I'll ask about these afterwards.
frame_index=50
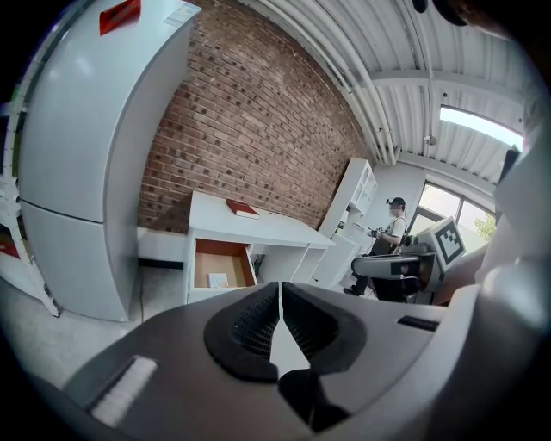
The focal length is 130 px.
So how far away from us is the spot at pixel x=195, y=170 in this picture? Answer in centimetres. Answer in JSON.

{"value_cm": 88}

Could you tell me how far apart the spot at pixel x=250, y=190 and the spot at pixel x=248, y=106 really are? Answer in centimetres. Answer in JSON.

{"value_cm": 73}

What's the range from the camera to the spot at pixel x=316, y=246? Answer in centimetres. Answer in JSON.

{"value_cm": 103}

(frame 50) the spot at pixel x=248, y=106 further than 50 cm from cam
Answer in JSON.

{"value": true}

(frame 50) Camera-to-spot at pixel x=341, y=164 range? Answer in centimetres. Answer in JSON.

{"value_cm": 183}

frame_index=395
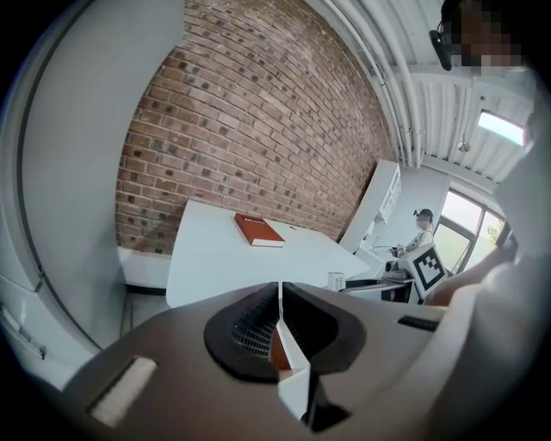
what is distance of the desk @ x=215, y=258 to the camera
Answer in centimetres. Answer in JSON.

{"value_cm": 35}

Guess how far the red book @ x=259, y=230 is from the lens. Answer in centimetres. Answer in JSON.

{"value_cm": 59}

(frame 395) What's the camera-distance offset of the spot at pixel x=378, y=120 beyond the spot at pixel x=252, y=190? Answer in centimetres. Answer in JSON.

{"value_cm": 41}

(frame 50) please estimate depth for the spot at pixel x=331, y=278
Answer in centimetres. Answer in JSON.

{"value_cm": 176}

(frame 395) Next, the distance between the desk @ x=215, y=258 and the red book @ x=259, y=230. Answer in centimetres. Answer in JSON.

{"value_cm": 27}

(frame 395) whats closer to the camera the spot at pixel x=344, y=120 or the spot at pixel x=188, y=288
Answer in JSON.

{"value": "spot at pixel x=188, y=288"}

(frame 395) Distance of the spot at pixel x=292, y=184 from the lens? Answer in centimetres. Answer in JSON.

{"value_cm": 96}

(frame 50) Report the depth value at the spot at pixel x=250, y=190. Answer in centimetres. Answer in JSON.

{"value_cm": 121}

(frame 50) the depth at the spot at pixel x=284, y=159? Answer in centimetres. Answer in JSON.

{"value_cm": 127}

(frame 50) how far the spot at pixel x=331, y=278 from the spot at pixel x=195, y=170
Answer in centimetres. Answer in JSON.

{"value_cm": 209}

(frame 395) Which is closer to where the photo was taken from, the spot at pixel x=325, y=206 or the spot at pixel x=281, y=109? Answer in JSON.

{"value": "spot at pixel x=281, y=109"}

